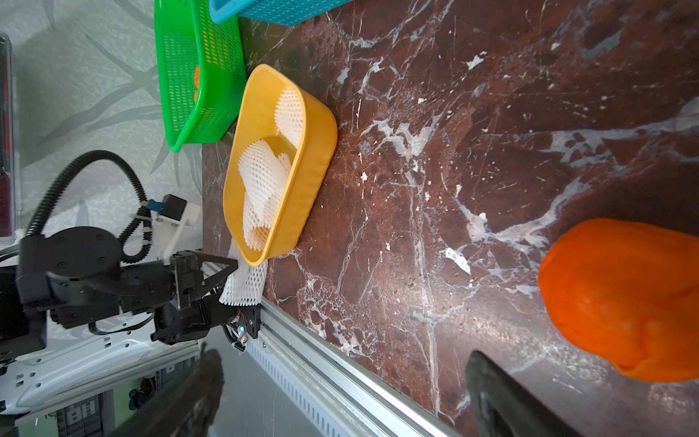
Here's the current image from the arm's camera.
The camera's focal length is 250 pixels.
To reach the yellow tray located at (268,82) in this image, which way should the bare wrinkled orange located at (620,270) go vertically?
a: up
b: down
a
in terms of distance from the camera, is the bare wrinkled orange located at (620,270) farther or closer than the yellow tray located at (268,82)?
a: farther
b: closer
b
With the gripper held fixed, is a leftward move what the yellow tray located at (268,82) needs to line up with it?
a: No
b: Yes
a
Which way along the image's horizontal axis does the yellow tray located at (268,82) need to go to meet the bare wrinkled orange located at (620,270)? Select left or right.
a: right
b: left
a
